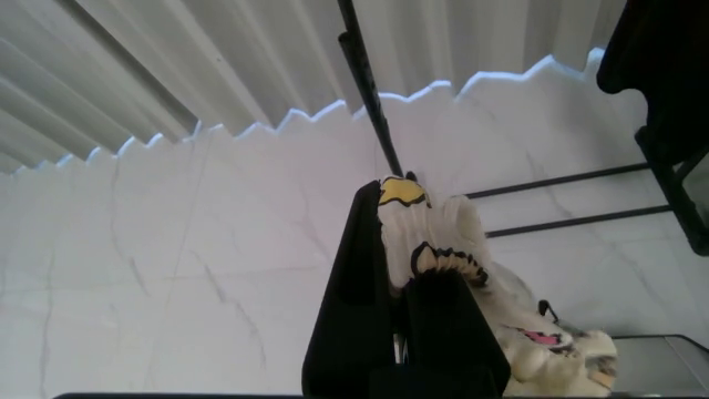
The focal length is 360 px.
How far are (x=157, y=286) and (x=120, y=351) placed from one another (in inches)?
9.62

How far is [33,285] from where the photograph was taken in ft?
4.97

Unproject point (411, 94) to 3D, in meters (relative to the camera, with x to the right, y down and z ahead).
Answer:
(0.241, -0.422, 1.426)

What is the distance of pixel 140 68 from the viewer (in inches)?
55.07

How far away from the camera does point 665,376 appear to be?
640 millimetres

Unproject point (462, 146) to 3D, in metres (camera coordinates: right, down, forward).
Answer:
(0.391, -0.190, 1.260)

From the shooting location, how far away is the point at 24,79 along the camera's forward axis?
1.40 metres

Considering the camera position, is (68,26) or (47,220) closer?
(68,26)

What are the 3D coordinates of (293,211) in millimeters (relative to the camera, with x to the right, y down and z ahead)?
(-215, 38, 1343)

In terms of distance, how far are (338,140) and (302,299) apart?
2.059 feet

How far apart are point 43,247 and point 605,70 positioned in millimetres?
2181

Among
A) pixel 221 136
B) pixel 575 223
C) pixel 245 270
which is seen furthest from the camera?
pixel 221 136

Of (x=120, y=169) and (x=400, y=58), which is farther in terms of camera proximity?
(x=120, y=169)

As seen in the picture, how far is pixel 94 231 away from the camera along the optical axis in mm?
1573

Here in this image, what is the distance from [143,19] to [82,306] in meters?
1.10

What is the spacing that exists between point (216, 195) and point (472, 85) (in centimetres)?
110.4

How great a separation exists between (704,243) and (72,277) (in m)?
2.15

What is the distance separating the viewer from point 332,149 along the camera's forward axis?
1.42 m

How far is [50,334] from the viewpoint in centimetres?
136.8

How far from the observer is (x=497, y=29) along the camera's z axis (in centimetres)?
120.6

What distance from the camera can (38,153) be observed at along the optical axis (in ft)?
5.88

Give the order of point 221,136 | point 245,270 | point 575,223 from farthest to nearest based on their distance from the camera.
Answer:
point 221,136 → point 245,270 → point 575,223

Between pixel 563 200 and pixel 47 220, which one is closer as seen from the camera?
pixel 563 200
